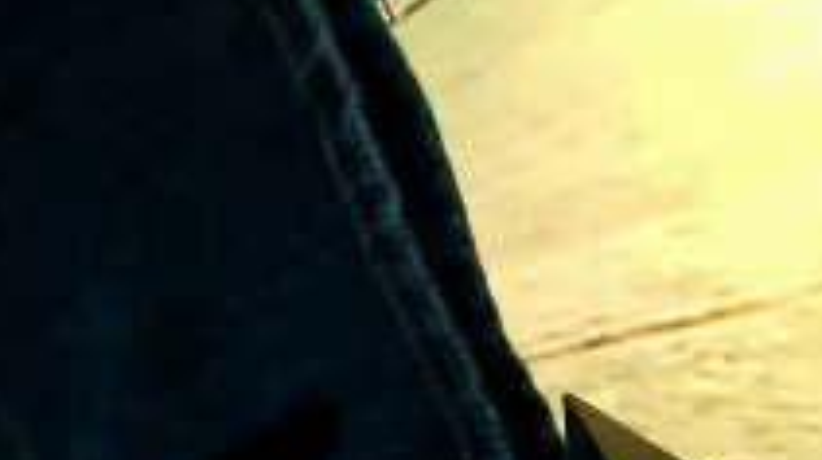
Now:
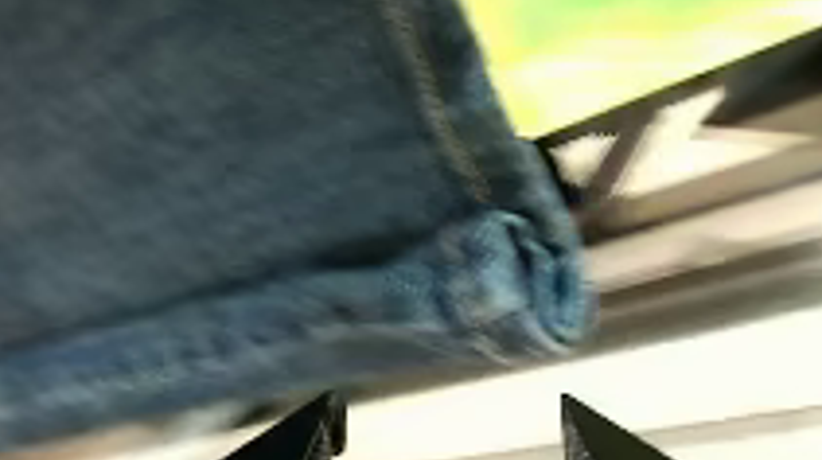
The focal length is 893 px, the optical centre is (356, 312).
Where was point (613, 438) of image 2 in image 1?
on the gripper
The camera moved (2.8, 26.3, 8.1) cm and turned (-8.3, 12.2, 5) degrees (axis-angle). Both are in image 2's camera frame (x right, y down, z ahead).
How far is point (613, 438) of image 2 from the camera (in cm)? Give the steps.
Match in image 1: it moves with the camera, so can't triangulate
Estimated depth ≈ 14.1 cm
